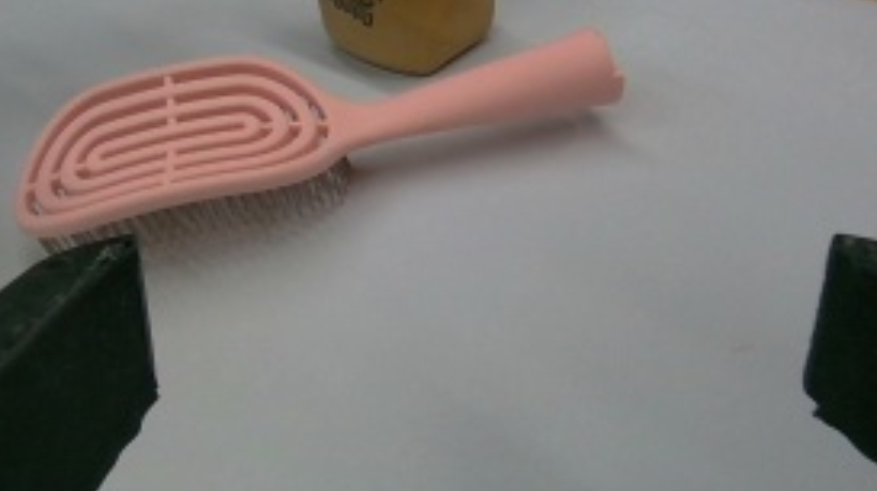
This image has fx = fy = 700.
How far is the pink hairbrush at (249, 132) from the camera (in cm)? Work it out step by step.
Actual size ≈ 21.3 cm
Opposite edges: (23, 182), (610, 54)
Size in the image = √((610 - 23)² + (182 - 54)²) = 601 px
Depth = focal length × actual size / size in the image = 700 × 21.3 / 601 = 24.8 cm
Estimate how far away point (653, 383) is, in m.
0.187
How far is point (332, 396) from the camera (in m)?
0.196
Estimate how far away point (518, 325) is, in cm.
20.7
